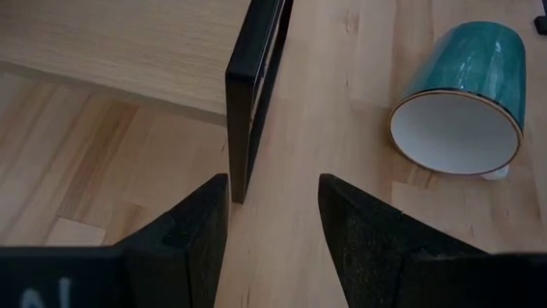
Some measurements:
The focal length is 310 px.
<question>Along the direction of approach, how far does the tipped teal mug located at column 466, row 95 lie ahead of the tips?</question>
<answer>Still 12.5 centimeters.</answer>
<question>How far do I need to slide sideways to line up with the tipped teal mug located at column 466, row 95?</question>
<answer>About 14.5 centimeters right, I think.</answer>
